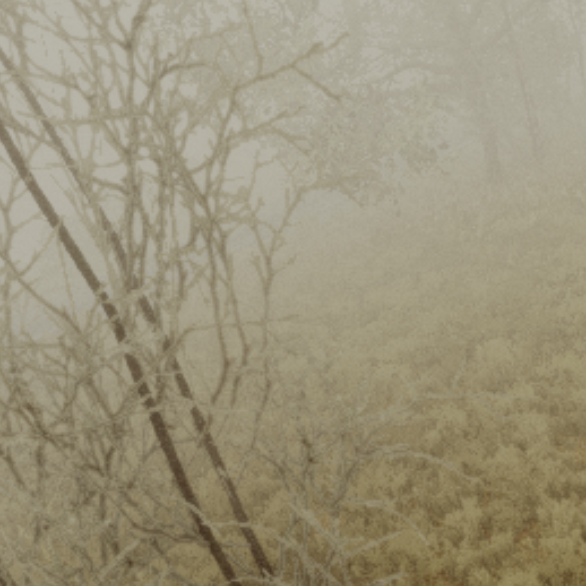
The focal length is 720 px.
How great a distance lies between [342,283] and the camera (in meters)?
15.8

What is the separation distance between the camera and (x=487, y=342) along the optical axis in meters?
10.0

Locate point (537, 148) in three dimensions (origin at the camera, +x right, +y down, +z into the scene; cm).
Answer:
(627, -359, 1886)

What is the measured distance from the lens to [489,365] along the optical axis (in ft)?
29.7

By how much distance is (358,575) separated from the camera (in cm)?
644

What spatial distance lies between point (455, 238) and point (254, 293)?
466 cm

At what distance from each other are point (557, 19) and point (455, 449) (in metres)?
14.6

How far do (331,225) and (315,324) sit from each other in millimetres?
7942

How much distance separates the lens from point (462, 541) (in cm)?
643

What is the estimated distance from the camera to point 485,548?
6167 millimetres

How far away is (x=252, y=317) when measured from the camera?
16011 millimetres

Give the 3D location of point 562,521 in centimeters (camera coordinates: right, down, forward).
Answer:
(234, 201, 609)

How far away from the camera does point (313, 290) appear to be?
15145 millimetres

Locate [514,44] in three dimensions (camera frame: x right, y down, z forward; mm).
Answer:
(5250, -5753, 17622)

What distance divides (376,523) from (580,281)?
17.7 ft

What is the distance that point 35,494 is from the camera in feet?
15.6

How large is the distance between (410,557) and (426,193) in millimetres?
15335
